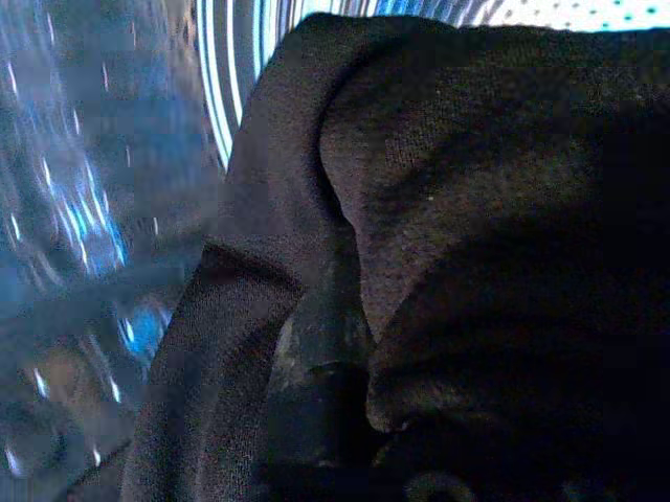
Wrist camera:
Range to the surface at (380,421) in centimetres? Tell me briefly. About 5.6 cm.
Where along the depth axis is the surface at (337,143), counting from the camera in centimetres? Tell me briefly. Maybe 7.0 cm.
Does the surface at (106,105) lie beyond 70 cm of the camera? no
